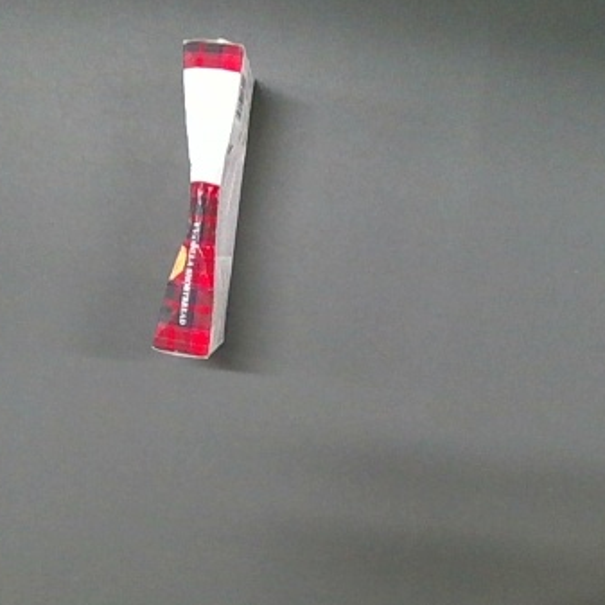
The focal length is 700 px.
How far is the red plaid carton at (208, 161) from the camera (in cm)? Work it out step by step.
Actual size ≈ 21.0 cm
Edge pixels: (188, 356), (221, 40)
Size in the image = √((221 - 188)² + (356 - 40)²) = 318 px
Distance = focal length × actual size / size in the image = 700 × 21.0 / 318 = 46.2 cm
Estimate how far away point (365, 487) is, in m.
0.60
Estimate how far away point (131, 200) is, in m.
0.57
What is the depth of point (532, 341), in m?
0.57
